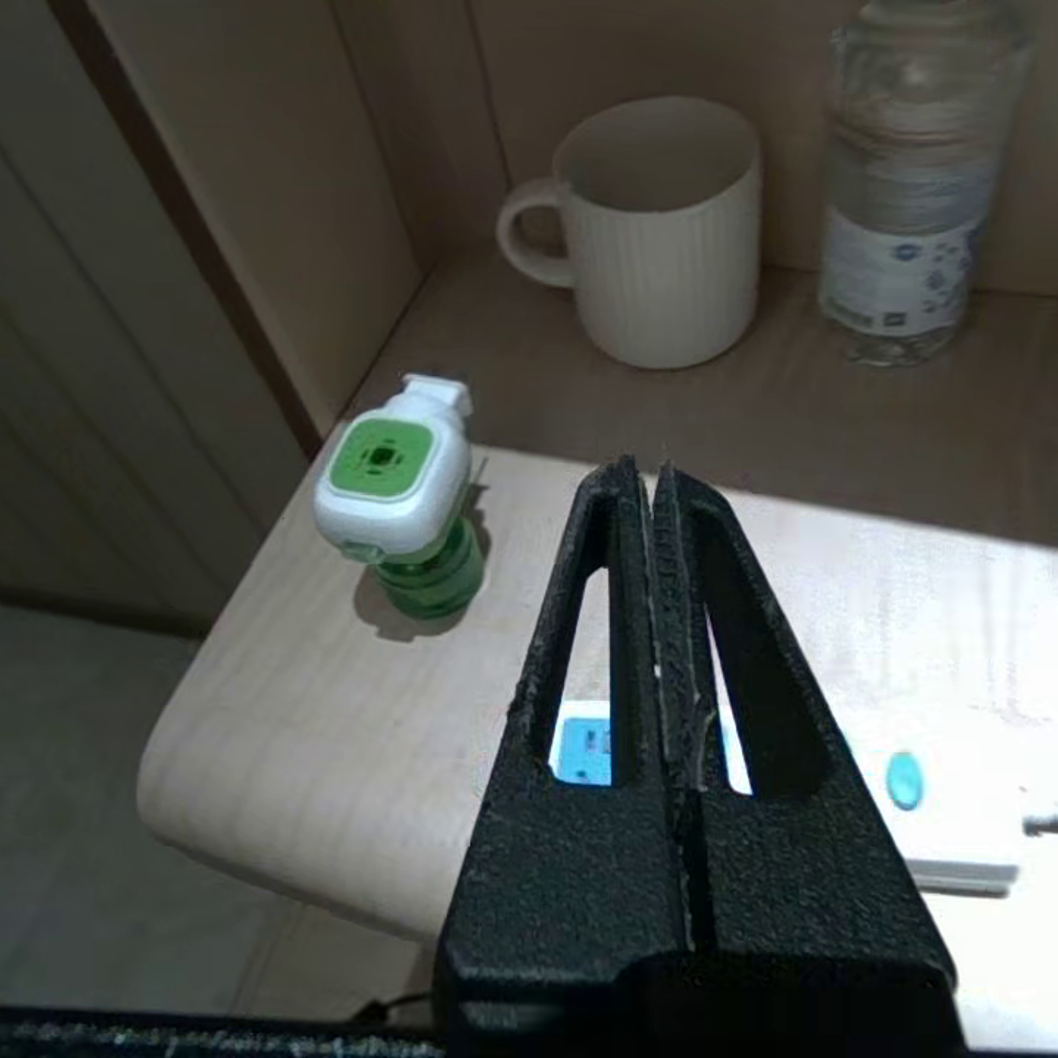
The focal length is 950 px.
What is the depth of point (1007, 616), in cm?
35.9
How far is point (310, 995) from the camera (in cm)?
98.8
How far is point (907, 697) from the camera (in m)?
0.343
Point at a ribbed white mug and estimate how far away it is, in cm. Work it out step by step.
Location: (653, 185)
Edge pixels: (569, 134), (752, 312)
Span in pixels = sqrt((752 - 569)**2 + (312 - 134)**2) = 255 px
Physical span ~ 11.7 cm
Depth = focal length * physical span / span in pixels = 950 * 11.7 / 255 = 43.6 cm
